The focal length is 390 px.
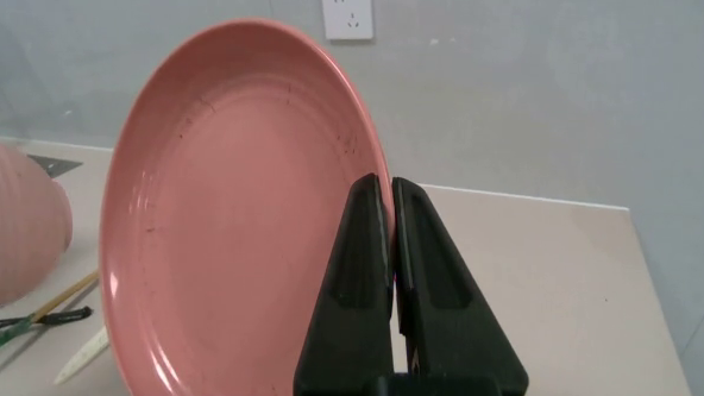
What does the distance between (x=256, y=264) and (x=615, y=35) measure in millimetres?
612

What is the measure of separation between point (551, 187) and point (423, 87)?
29.4 centimetres

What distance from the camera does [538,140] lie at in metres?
0.658

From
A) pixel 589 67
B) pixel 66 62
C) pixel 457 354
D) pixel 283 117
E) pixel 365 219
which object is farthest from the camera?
pixel 66 62

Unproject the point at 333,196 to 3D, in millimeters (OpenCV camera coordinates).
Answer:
(-7, 0, 147)

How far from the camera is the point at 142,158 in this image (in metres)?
0.197

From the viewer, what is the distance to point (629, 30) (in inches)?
20.93

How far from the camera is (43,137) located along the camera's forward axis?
112.2 cm

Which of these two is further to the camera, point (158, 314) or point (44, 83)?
point (44, 83)

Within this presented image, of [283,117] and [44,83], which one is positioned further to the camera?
[44,83]

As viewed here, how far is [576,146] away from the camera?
2.108ft

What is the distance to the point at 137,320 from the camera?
19.4 centimetres

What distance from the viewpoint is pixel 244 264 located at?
17.3 cm

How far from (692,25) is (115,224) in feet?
2.274

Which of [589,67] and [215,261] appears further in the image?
[589,67]

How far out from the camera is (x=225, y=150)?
18.0 centimetres

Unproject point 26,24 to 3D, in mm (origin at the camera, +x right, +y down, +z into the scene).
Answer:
(-756, -404, 907)

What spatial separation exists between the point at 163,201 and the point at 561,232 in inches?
25.65

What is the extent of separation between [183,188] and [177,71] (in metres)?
0.056

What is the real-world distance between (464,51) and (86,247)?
0.777 meters

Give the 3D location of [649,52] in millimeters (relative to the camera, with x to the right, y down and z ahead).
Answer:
(419, -205, 538)

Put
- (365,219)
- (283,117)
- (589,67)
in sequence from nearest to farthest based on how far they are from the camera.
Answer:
1. (365,219)
2. (283,117)
3. (589,67)

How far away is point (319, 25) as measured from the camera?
0.673 meters
